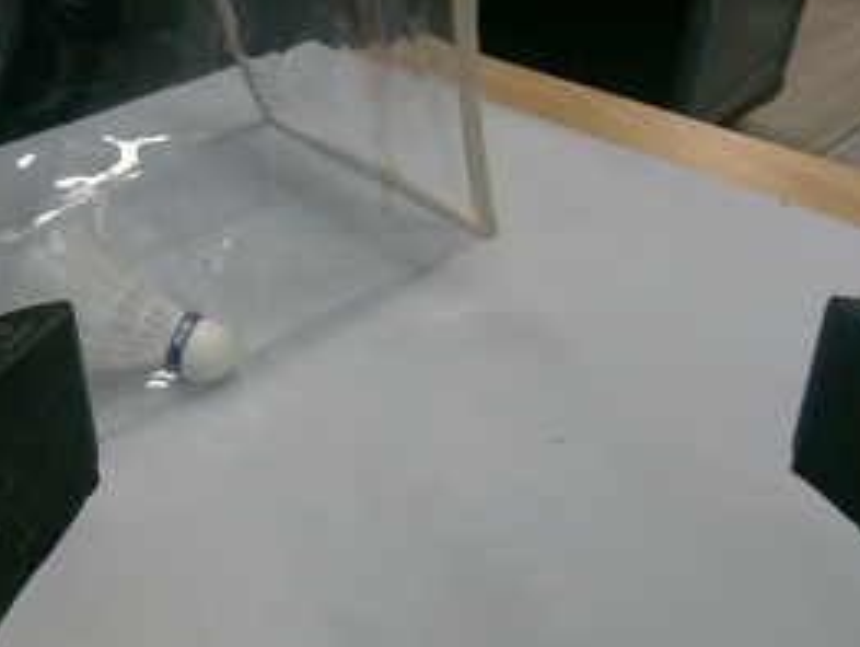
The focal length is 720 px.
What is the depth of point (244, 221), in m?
0.381
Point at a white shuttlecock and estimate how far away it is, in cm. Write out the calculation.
Pixel: (139, 330)
Edges: (30, 257), (209, 379)
Size in the image = sqrt((209 - 30)^2 + (379 - 257)^2) = 217 px
True size ≈ 8.1 cm
Distance from the camera = focal length * true size / size in the image = 720 * 8.1 / 217 = 26.9 cm
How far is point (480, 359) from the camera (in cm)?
28.9
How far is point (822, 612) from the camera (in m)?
0.202
